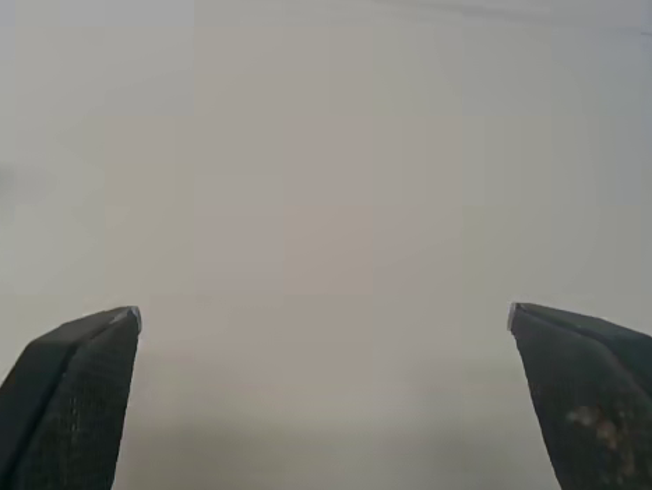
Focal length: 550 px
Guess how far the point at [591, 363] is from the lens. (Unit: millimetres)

78 millimetres

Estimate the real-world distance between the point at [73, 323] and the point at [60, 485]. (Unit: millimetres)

28 millimetres

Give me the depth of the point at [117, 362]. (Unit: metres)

0.086 metres

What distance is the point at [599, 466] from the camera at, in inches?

3.0 inches

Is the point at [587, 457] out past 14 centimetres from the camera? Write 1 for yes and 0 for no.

0

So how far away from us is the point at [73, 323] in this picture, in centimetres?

8.4 centimetres

